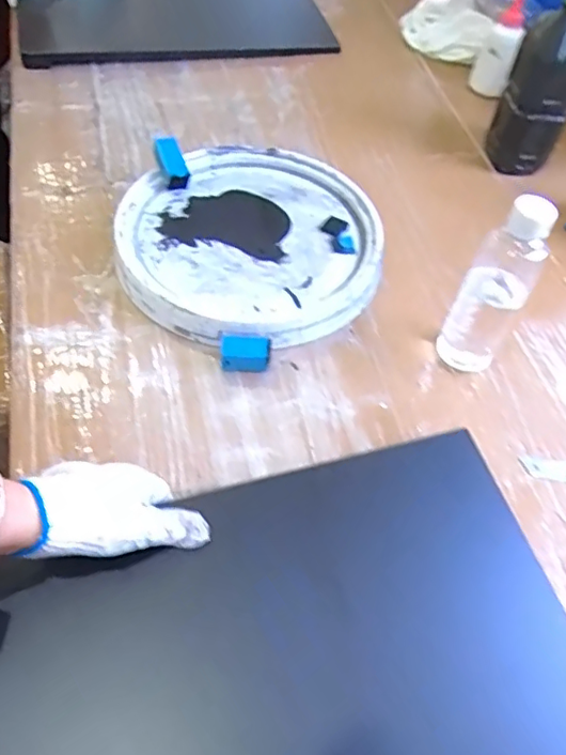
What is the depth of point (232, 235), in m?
0.668
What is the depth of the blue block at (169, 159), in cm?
70.3
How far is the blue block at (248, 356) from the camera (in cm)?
59.3
